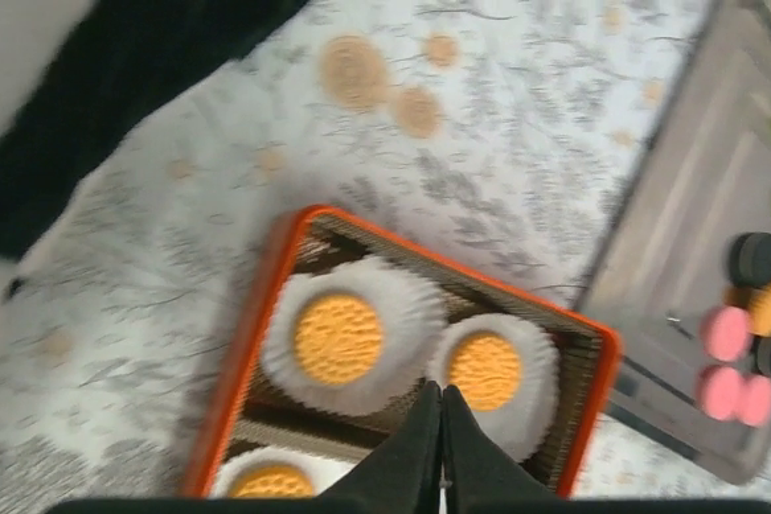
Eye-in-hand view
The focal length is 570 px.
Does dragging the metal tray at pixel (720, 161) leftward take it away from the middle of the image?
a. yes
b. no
b
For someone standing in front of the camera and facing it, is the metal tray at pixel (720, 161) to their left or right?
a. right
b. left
b
